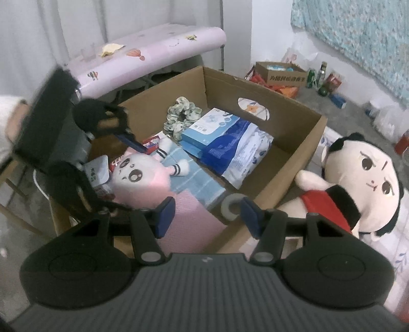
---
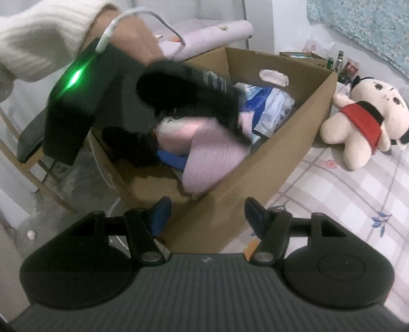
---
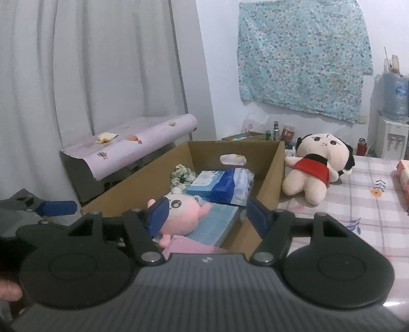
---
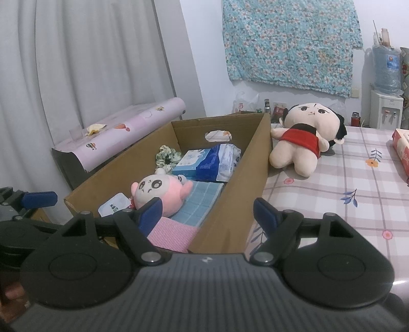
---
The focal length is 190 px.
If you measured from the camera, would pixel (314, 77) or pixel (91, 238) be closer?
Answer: pixel (91, 238)
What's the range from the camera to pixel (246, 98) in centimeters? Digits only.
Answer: 167.3
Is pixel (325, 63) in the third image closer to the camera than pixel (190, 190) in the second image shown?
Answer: No.
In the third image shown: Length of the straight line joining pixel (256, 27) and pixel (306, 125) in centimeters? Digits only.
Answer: 106.2
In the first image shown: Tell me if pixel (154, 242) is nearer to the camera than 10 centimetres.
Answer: Yes.
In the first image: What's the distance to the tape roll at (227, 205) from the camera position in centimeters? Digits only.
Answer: 29.5
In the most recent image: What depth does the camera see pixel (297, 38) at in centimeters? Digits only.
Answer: 124.8
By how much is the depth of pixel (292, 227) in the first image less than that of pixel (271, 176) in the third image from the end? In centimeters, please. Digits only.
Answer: 13.3
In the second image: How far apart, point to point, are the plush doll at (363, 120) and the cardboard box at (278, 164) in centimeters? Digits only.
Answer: 17.9
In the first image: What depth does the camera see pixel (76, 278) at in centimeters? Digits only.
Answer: 4.1
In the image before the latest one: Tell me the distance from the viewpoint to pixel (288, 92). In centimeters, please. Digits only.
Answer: 152.4
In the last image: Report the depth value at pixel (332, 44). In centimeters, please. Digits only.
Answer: 114.0
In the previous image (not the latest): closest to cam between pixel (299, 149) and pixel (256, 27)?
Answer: pixel (299, 149)
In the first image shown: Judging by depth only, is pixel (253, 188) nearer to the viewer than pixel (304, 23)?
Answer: Yes.
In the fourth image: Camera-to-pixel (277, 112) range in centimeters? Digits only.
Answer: 162.4
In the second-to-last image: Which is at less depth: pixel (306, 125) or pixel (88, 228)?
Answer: pixel (88, 228)
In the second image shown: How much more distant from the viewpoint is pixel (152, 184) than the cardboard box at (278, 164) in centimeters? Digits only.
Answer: 8.5
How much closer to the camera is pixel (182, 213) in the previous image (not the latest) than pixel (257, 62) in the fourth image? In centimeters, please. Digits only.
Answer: 115.1
